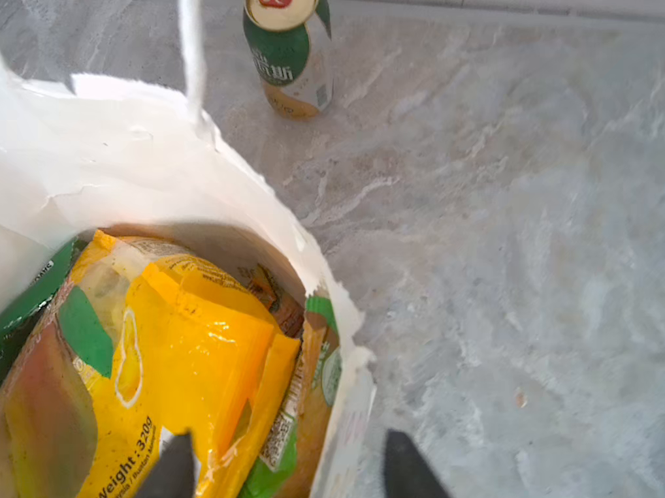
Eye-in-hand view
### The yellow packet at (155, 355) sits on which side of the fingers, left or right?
left

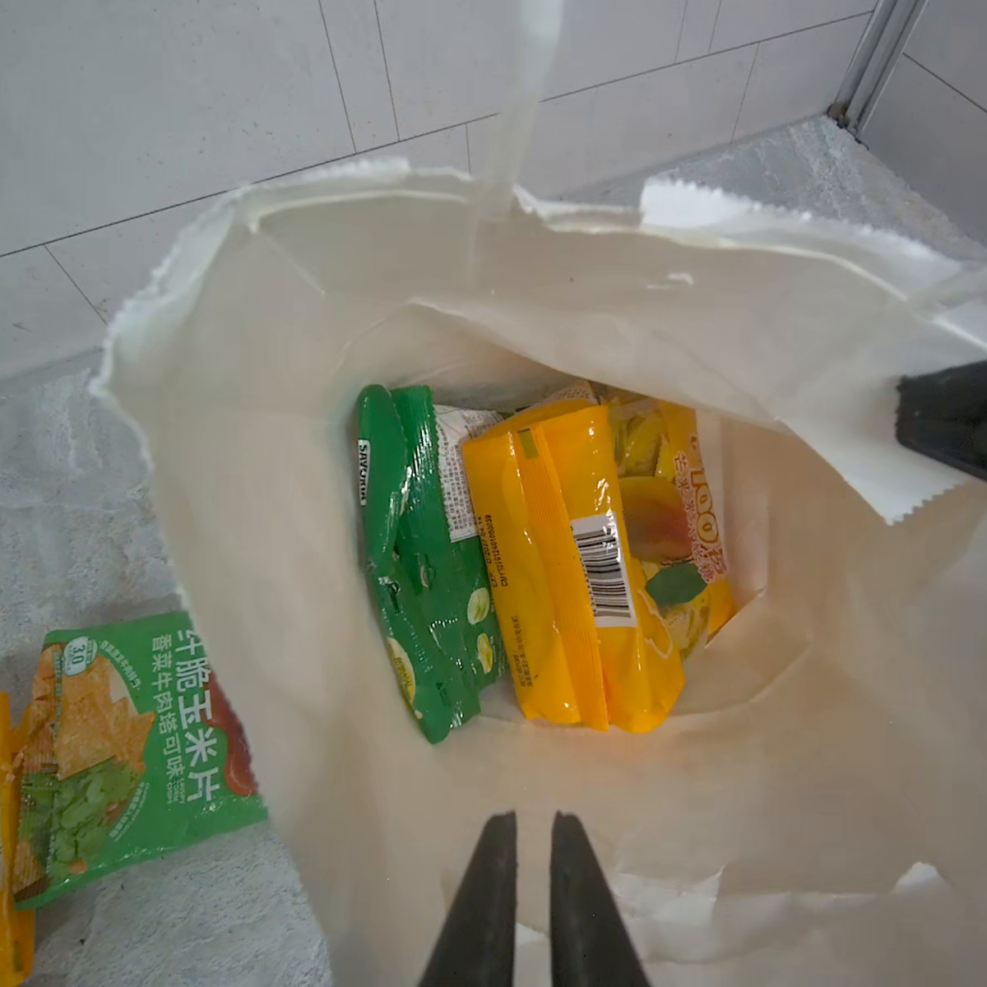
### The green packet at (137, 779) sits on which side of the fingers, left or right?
left

